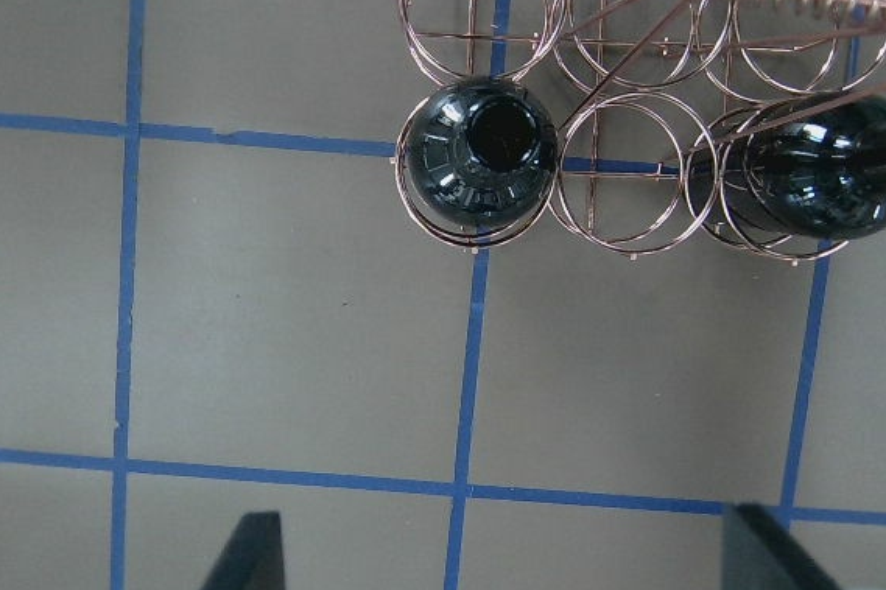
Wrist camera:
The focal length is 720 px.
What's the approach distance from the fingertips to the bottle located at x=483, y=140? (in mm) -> 88 mm
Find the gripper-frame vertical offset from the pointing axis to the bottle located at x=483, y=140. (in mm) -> 90 mm up
